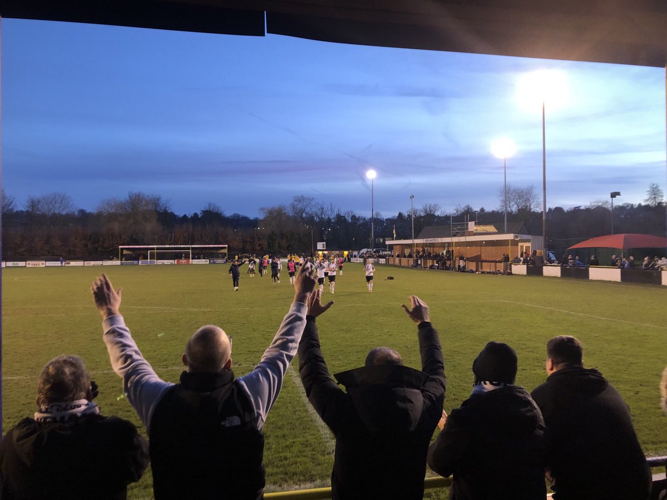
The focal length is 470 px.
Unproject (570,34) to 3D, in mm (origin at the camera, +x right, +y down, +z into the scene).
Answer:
(1385, -1265, 2730)

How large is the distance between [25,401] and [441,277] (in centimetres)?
2855

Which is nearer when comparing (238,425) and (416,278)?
(238,425)

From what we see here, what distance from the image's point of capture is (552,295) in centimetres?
1981

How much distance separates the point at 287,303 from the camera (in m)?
18.0

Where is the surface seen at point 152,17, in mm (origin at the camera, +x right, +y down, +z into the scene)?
(-933, -1196, 2396)

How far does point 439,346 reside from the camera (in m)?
2.79

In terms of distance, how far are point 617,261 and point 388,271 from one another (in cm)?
1735

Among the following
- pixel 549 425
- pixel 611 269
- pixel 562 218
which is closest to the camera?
pixel 549 425

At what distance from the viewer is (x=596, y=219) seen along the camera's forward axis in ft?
119

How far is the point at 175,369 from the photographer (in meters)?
8.23

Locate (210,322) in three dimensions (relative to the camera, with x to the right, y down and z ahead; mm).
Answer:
(-3598, 2120, 13625)

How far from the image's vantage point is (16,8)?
2.28m

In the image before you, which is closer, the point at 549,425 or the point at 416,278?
the point at 549,425

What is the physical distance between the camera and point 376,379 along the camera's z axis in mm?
2232

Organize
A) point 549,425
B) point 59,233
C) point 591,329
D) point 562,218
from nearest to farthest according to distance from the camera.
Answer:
point 549,425 → point 591,329 → point 562,218 → point 59,233

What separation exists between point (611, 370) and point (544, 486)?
6921 millimetres

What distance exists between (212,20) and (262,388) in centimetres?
192

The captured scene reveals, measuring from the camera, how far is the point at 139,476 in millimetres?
2182

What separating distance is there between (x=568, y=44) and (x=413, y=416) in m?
2.39

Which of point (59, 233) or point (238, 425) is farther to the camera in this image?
point (59, 233)

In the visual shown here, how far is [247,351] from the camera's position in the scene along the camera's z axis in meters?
9.60

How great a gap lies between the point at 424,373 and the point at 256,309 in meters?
14.1
